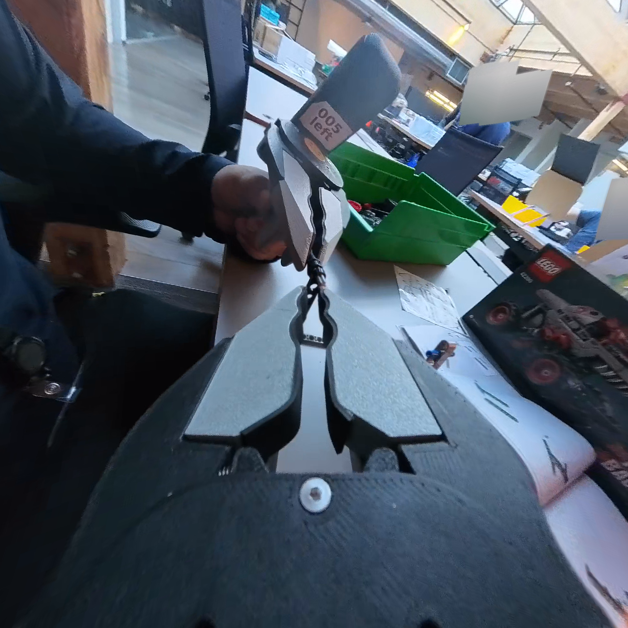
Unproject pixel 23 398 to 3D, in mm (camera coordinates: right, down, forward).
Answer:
(-215, 62, 195)

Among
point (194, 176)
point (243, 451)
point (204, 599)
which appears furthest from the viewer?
point (194, 176)

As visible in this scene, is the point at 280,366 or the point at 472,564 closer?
the point at 472,564

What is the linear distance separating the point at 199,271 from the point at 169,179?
1.138 meters

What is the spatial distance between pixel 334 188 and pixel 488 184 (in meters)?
4.827

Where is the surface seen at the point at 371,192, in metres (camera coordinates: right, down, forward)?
(0.120, -0.254, 0.552)

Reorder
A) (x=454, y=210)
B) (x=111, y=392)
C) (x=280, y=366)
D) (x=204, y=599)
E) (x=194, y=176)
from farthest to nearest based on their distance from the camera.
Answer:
(x=454, y=210) > (x=111, y=392) > (x=194, y=176) > (x=280, y=366) > (x=204, y=599)

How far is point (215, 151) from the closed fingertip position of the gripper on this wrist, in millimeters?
1259

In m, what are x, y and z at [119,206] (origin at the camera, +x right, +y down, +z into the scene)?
(-0.224, -0.124, 0.303)

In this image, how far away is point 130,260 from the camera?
1.192 meters

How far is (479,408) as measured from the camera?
0.244 meters

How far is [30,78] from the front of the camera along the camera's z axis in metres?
0.229

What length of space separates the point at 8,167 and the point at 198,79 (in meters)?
5.271

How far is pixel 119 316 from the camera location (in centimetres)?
37.1

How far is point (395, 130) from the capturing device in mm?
3743

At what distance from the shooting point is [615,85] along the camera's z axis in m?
4.858

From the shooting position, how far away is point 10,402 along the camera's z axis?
0.186 meters

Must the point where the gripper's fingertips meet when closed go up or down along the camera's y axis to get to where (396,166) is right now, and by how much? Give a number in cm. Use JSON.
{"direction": "up", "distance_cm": 28.6}

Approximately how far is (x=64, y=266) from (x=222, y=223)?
3.428 feet

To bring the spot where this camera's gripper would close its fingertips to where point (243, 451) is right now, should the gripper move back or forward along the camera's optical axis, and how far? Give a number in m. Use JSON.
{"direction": "back", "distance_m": 0.093}

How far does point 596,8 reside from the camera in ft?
13.628

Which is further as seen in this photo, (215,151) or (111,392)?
(215,151)

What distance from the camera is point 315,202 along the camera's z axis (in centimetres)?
20.6

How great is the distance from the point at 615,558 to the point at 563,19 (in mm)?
7282

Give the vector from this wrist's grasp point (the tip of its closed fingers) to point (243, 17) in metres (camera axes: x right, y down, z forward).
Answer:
(-0.645, -2.709, 2.270)

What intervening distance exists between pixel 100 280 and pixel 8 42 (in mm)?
1002

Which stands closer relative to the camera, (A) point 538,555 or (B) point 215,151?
(A) point 538,555
